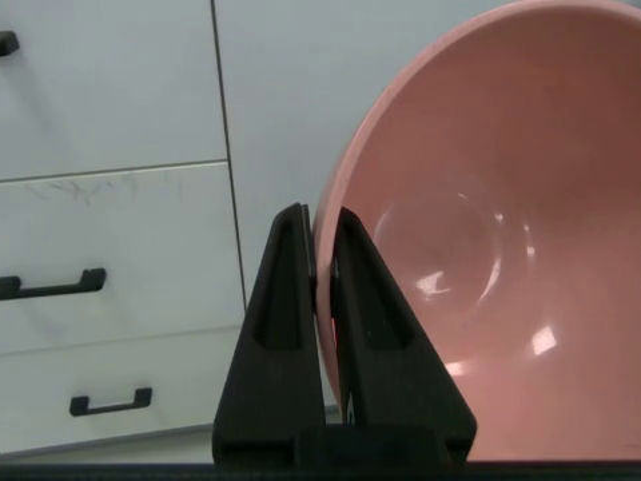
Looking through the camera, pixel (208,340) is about 20.4 in away.
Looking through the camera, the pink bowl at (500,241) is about 7.0 in away.
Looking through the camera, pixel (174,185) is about 15.1 in away.
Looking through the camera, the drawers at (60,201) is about 14.6 in away.
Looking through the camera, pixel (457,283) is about 6.9 in away.
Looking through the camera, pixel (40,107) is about 12.7 in away.
